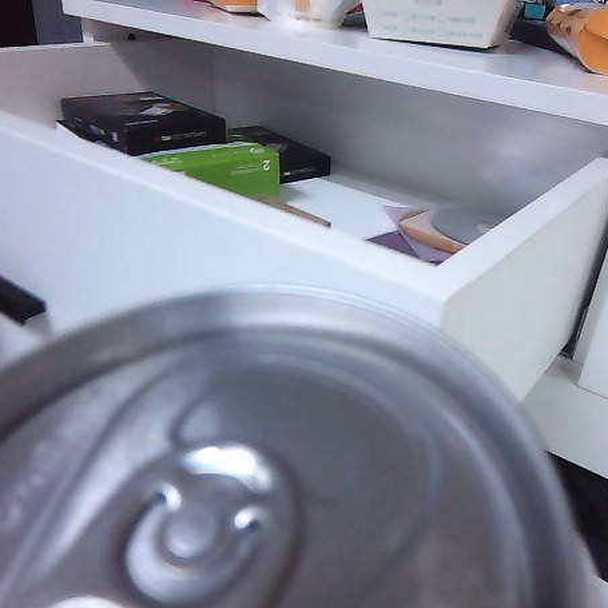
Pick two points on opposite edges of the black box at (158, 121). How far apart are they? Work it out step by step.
True size ≈ 14.0 cm
Edge pixels: (68, 129), (221, 117)
Size in pixels = √((221 - 68)² + (129 - 117)²) = 153 px
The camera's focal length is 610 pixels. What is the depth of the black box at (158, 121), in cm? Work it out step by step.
Depth = focal length × true size / size in pixels = 610 × 14.0 / 153 = 55.8 cm
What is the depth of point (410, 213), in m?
0.559
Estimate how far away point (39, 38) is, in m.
1.445
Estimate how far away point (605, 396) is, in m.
0.463
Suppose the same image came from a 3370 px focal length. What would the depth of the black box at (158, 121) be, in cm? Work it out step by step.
Depth = focal length × true size / size in pixels = 3370 × 14.0 / 153 = 308.4 cm
